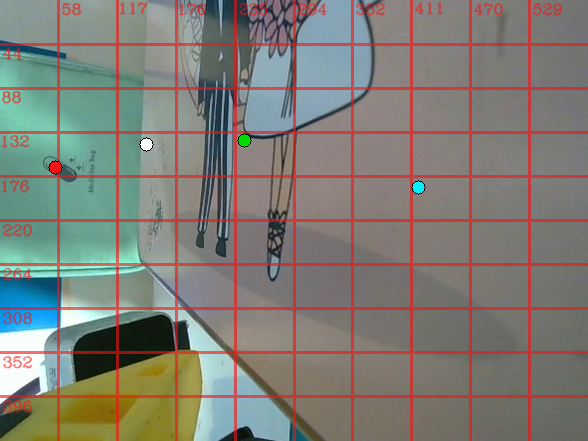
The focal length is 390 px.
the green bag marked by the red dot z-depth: 466 mm.
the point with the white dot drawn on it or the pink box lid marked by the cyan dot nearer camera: The pink box lid marked by the cyan dot.
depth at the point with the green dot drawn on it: 79 mm.
